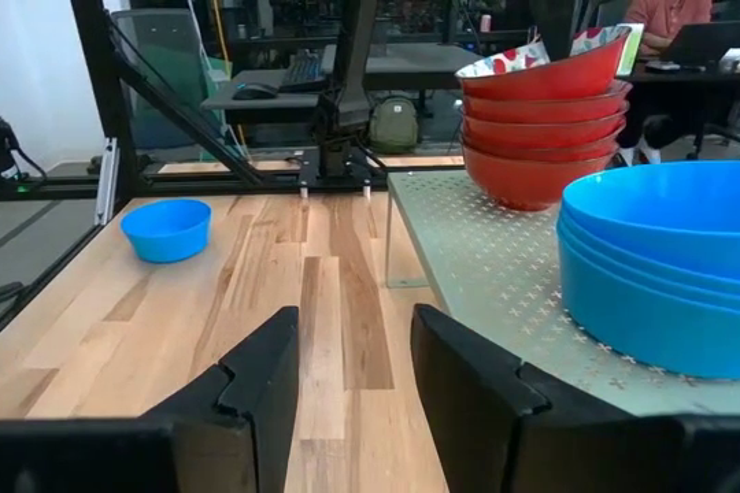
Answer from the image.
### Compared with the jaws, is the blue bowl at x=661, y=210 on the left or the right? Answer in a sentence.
Compared with the jaws, the blue bowl at x=661, y=210 is off to the right.

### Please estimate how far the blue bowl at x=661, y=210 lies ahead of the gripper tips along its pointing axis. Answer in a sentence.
Ignoring sideways offset, the blue bowl at x=661, y=210 is ahead of the fingertips along the approach axis by 145mm.

